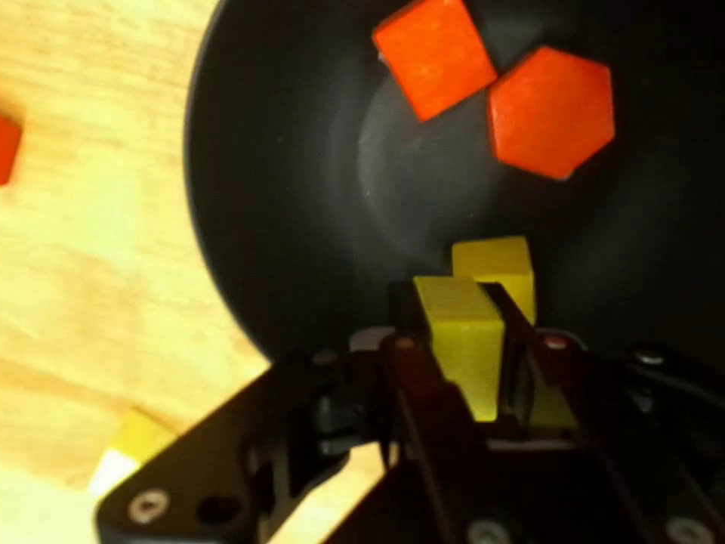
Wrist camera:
The range from the camera to the square-faced red block at (435, 60) is 17.2 cm.
From the lens, the surface at (76, 418) is about 28.9 cm away.
The estimated distance from the small yellow block at (466, 358) to the six-sided red block at (553, 114) is 8.6 cm.
Straight-line distance, the square-faced red block at (435, 60) to the surface at (692, 511): 14.0 cm.
The camera sees the small yellow block at (466, 358) at a depth of 13.8 cm.
From the camera, the six-sided red block at (553, 114) is more distant than the surface at (480, 457) by 9.1 cm.
From the camera's viewpoint, the farther of the surface at (411, 165) and the surface at (692, 511) is the surface at (411, 165).
